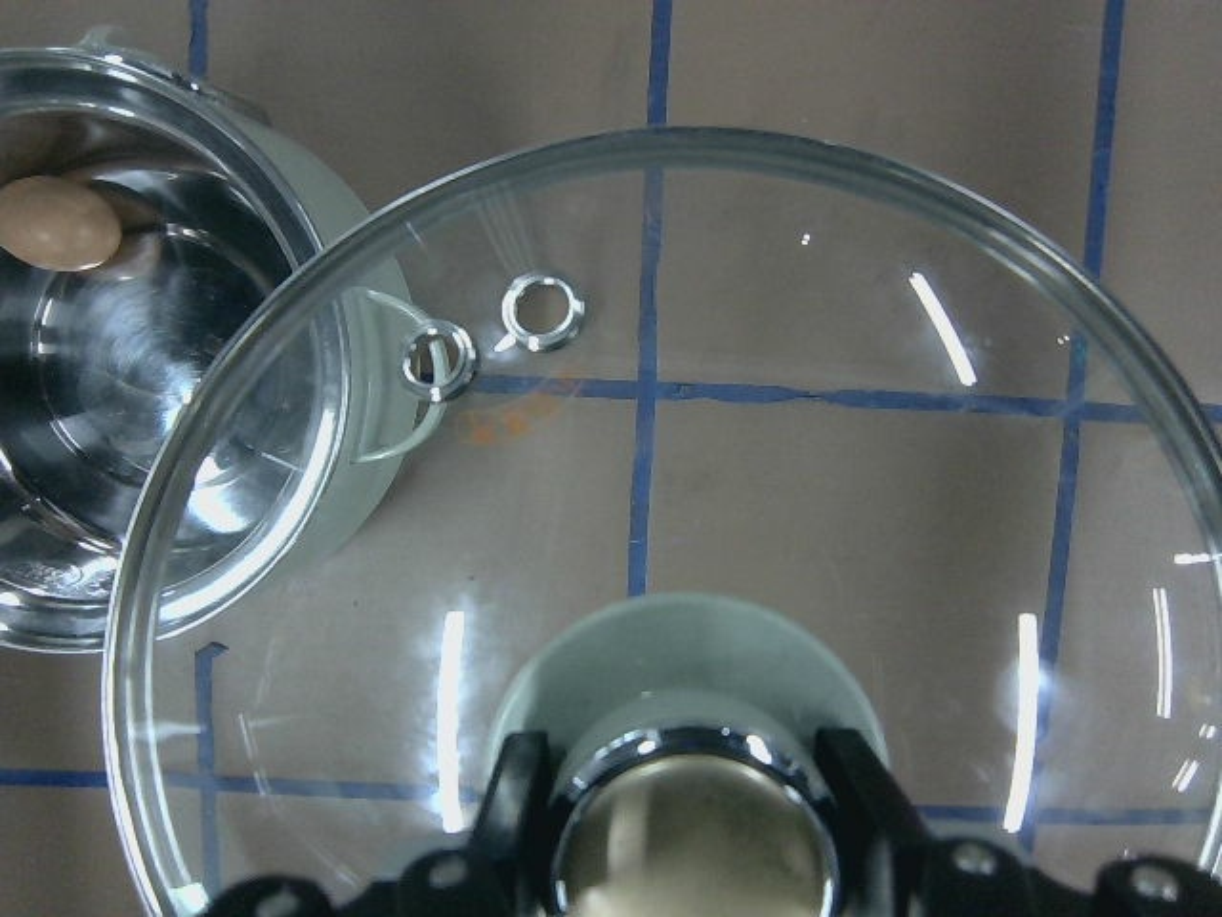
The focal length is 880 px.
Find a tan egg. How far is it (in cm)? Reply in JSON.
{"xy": [58, 224], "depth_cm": 40.1}
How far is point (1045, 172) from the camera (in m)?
0.47
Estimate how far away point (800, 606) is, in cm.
49.5
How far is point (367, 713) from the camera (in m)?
0.50
